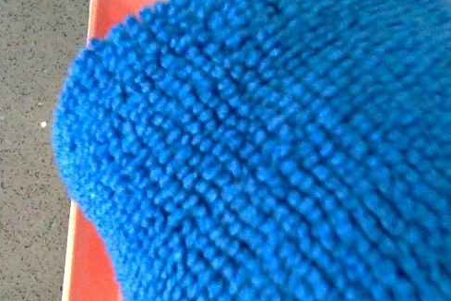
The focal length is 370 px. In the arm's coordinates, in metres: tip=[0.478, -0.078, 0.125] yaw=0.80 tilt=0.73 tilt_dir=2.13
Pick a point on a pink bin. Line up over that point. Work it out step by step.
Pink bin: at (86, 292)
Where the gripper would land: (302, 286)
Error right in the picture ≈ -0.091 m
Error up in the picture ≈ -0.012 m
Picture right, in the arm's axes = (cos(yaw), sin(yaw)) = (cos(0.80), sin(0.80)) = (0.697, 0.717)
Picture up, in the arm's axes = (-sin(yaw), cos(yaw)) = (-0.717, 0.697)
Move = error right × picture right + error up × picture up = -0.091 × (0.697, 0.717) + (-0.012) × (-0.717, 0.697) = (-0.055, -0.074) m
Target = tip + move = (0.478, -0.078) + (-0.055, -0.074) = (0.423, -0.152) m
Distance to move = √((-0.055)² + (-0.074)²) = 0.092 m
Already lined up (within 0.02 m)? 0.092 ≥ 0.02, so no
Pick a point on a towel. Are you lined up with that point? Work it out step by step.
Towel: at (329, 209)
Where the gripper would land: (302, 286)
Error right in the picture ≈ -0.008 m (measured in the arm's xy plane; from this camera angle, the point appears right of the landing spot)
Error up in the picture ≈ 0.014 m
Picture right, in the arm's axes = (cos(yaw), sin(yaw)) = (cos(0.80), sin(0.80)) = (0.697, 0.717)
Picture up, in the arm's axes = (-sin(yaw), cos(yaw)) = (-0.717, 0.697)
Move = error right × picture right + error up × picture up = -0.008 × (0.697, 0.717) + 0.014 × (-0.717, 0.697) = (-0.016, 0.004) m
Target = tip + move = (0.478, -0.078) + (-0.016, 0.004) = (0.462, -0.074) m
Distance to move = √((-0.016)² + 0.004²) = 0.016 m
Lined up (within 0.02 m)? 0.016 < 0.02, so yes
